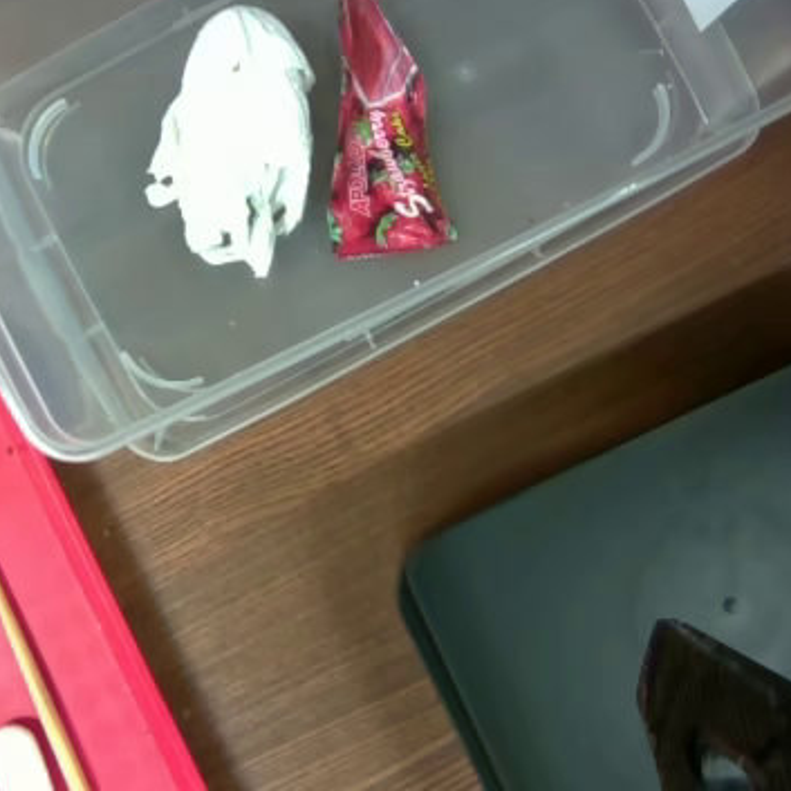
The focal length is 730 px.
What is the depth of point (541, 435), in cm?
32.2
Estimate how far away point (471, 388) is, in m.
0.32
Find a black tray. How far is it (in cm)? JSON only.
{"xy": [769, 547], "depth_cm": 31.5}
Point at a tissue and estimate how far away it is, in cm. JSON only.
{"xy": [234, 137], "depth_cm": 30.0}
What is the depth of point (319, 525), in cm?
32.2
